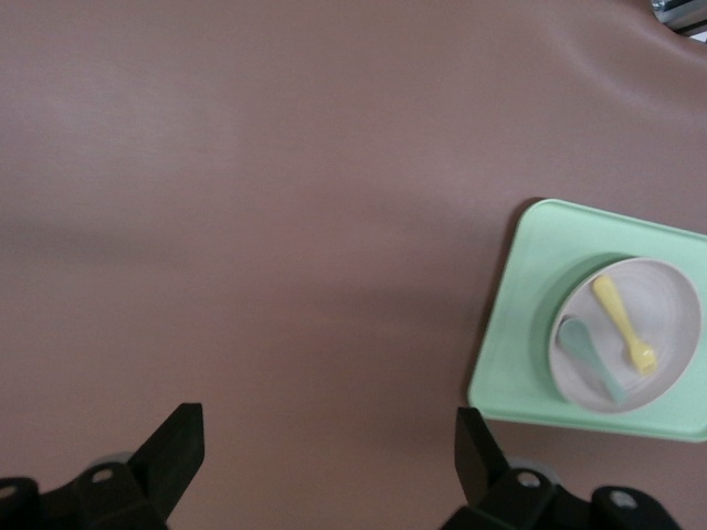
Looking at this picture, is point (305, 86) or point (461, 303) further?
point (461, 303)

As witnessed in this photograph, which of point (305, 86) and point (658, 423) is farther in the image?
point (658, 423)

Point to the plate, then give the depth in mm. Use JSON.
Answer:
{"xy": [668, 320], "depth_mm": 517}

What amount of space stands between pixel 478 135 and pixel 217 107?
0.26 metres

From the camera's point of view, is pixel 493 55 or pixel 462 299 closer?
pixel 493 55

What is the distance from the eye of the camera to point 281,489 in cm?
50.0

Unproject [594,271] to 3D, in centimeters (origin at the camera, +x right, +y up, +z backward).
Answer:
(27.9, -0.2, -50.0)

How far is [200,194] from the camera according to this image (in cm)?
41.2

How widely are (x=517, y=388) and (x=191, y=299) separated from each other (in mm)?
389

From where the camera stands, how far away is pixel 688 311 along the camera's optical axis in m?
0.51

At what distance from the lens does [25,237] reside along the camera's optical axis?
39.6 centimetres

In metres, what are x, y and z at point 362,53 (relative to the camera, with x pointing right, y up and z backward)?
(0.006, 0.206, -0.405)

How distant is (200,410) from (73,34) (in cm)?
38.0

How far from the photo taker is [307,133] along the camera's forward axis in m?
0.41

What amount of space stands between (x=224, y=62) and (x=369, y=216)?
0.20 m

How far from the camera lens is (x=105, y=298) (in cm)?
42.0

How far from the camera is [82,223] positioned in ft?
1.31

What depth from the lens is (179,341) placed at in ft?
1.45
